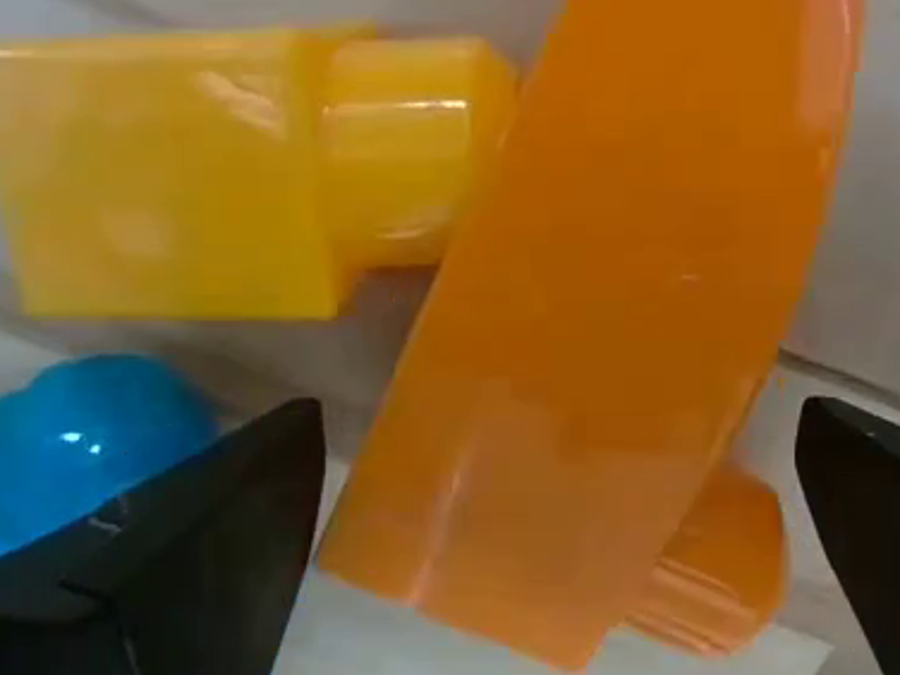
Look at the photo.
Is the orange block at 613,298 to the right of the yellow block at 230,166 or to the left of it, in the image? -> right
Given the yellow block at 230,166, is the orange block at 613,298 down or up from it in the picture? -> down
